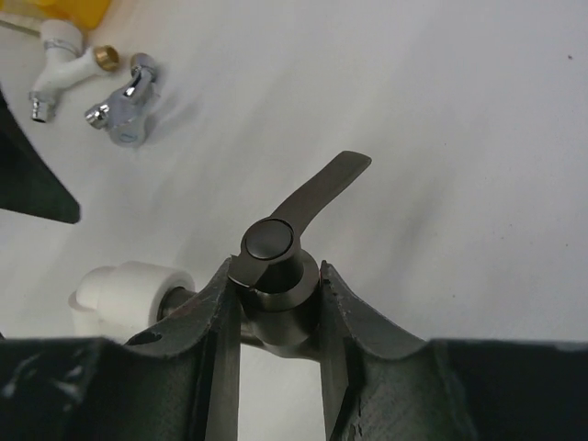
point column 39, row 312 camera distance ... 32.5 centimetres.
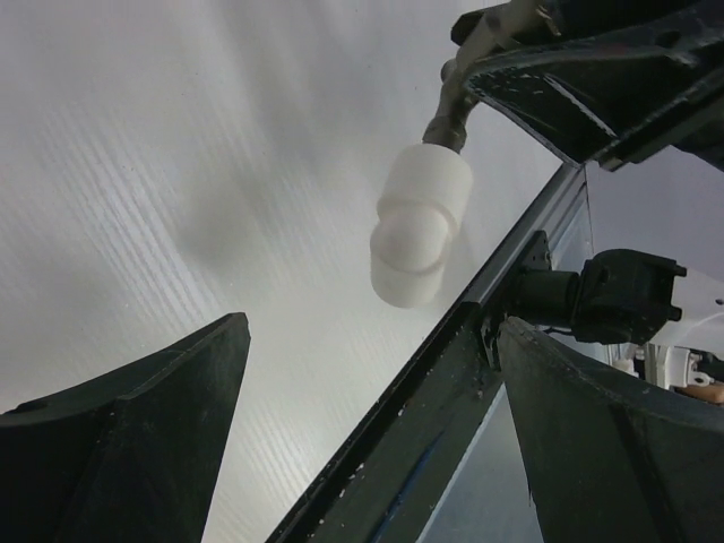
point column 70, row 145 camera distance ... 17.3 centimetres.
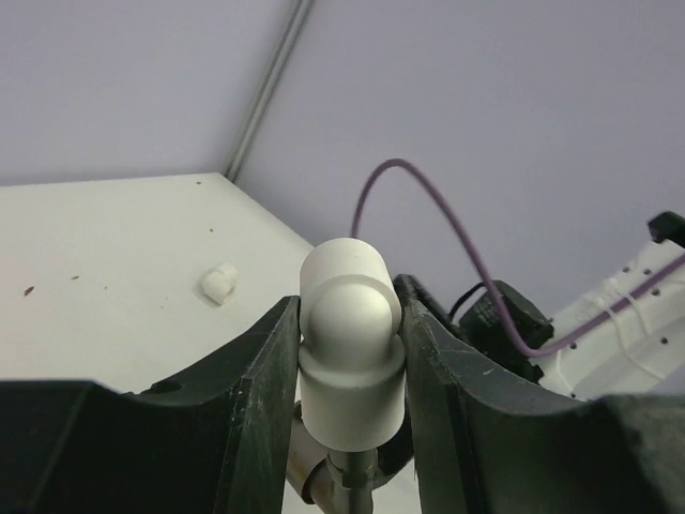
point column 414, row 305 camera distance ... 13.4 centimetres.
